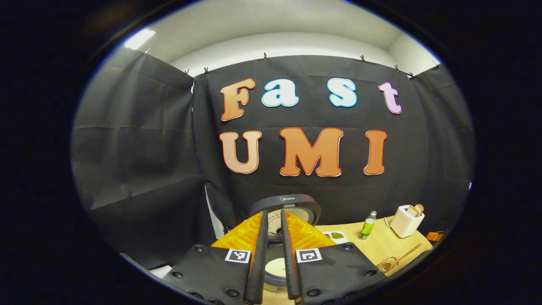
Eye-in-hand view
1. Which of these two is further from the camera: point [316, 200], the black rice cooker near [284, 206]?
That would be point [316, 200].
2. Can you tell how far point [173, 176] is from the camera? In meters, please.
Maybe 0.704 m.
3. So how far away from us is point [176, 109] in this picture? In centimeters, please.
The depth is 77.6 cm.
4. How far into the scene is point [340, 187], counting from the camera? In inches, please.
Estimated at 28.6 in.
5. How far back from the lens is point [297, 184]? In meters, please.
Around 0.803 m.
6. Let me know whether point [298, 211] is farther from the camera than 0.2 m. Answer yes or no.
Yes.
